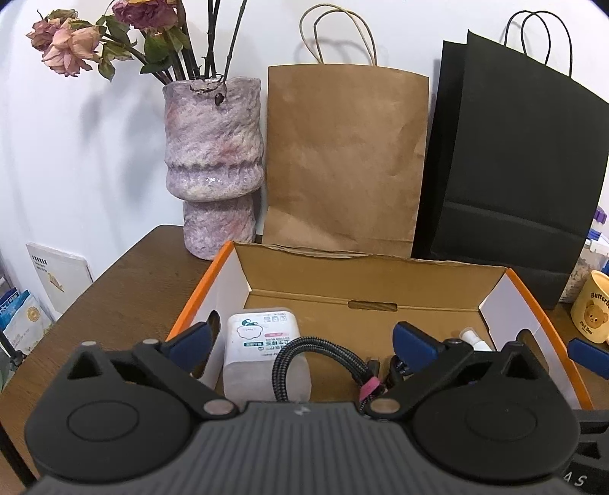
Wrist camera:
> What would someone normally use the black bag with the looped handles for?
Carrying shopping or gifts
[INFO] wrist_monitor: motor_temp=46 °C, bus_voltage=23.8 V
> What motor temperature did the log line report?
46 °C
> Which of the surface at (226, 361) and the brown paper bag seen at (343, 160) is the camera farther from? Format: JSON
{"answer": "brown paper bag seen at (343, 160)"}
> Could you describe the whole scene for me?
A dark gripper reaches toward an open cardboard box with orange edges, which holds a translucent white container and a black ribbed tube. Behind the box, a textured vase of dried-looking flowers stands beside a brown paper bag and a black one against a white wall. A yellow cup with a bear on it sits at the right edge of the brown tabletop.
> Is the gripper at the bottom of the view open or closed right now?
The gripper is open, with its two fingers spread apart.
